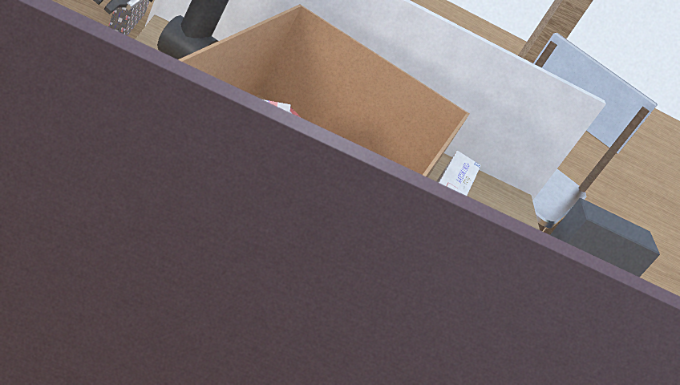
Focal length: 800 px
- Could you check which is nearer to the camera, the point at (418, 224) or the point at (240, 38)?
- the point at (418, 224)
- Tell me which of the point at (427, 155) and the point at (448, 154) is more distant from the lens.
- the point at (448, 154)
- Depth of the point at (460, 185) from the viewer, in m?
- 1.41 m
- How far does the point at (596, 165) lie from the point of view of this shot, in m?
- 2.79 m
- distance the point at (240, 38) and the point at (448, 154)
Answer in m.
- 0.70 m
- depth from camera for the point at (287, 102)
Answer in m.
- 1.68 m
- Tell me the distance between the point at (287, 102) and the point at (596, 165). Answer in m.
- 1.49 m
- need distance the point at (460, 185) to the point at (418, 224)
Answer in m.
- 0.83 m
